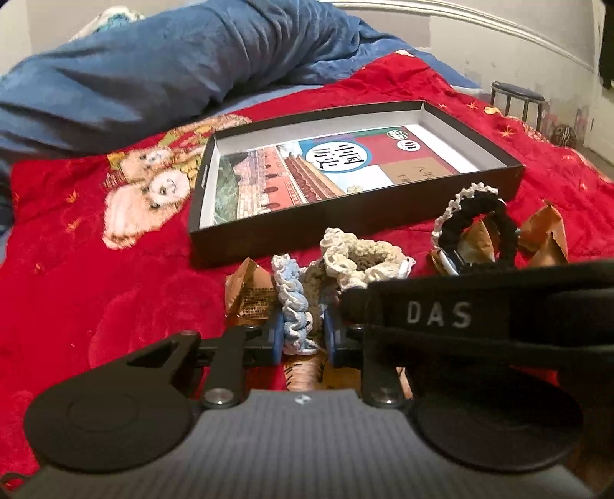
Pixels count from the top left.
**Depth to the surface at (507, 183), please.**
0.229 meters

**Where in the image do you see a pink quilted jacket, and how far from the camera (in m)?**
No pink quilted jacket in view, so I can't say.

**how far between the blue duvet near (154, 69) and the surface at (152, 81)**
0.027 meters

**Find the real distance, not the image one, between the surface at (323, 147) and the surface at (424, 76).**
0.432 meters

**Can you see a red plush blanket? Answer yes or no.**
Yes

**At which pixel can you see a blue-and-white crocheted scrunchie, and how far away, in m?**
(294, 303), 0.142 meters

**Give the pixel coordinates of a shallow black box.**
(383, 223)

